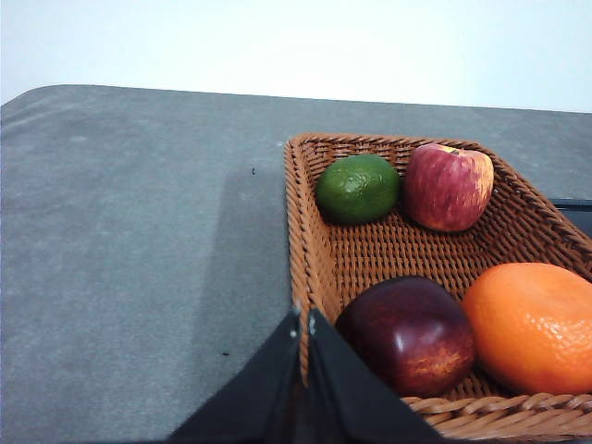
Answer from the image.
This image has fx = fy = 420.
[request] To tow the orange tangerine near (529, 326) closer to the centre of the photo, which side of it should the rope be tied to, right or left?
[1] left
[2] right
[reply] 1
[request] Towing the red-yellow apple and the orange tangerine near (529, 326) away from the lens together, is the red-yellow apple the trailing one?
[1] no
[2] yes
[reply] 1
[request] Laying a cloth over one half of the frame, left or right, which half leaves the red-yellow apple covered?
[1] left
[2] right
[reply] 2
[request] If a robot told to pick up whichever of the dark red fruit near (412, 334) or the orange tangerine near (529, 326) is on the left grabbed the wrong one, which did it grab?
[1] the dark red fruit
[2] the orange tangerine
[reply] 2
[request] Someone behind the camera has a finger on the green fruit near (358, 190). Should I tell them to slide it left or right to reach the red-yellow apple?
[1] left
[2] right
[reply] 2
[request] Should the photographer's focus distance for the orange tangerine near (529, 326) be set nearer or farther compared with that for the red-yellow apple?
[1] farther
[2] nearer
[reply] 2
